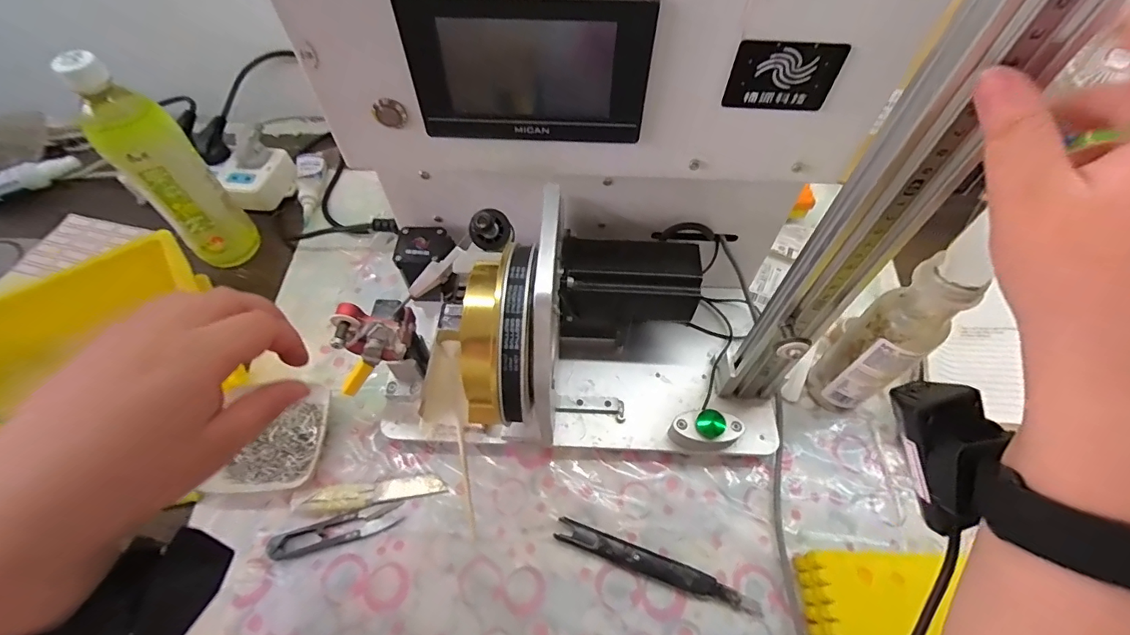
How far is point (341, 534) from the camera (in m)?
0.39
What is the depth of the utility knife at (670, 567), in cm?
37.8
